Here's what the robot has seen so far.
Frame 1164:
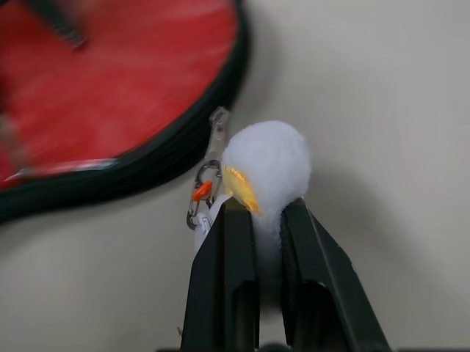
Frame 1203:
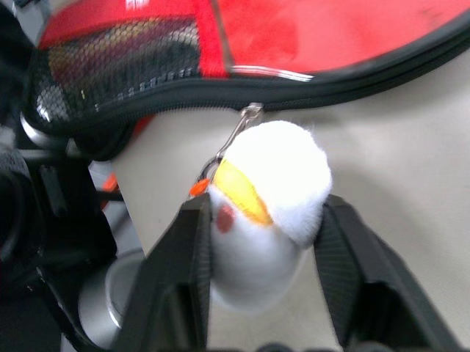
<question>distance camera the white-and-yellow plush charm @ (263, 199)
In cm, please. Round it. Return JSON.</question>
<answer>{"value_cm": 8}</answer>
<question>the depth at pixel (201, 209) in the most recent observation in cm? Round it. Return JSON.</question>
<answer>{"value_cm": 8}</answer>
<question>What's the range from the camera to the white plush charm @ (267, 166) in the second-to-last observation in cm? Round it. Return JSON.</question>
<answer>{"value_cm": 8}</answer>
